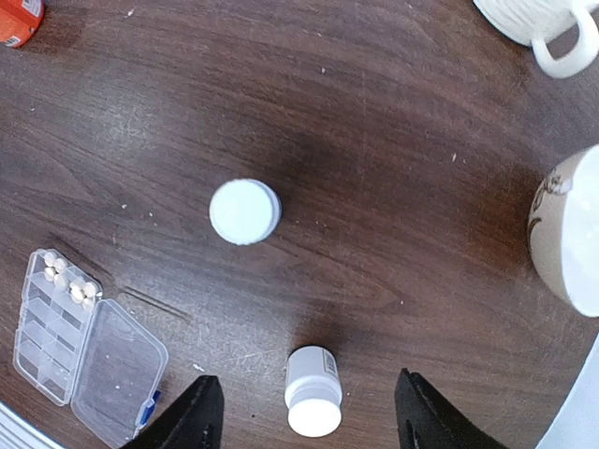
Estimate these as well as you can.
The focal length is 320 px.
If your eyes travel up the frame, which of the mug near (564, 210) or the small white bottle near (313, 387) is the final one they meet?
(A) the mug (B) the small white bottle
A
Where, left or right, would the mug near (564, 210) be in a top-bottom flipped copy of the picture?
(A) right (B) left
A
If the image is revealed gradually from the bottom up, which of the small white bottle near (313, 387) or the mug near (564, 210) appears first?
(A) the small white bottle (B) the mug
A
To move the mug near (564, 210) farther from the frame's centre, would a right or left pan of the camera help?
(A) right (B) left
B
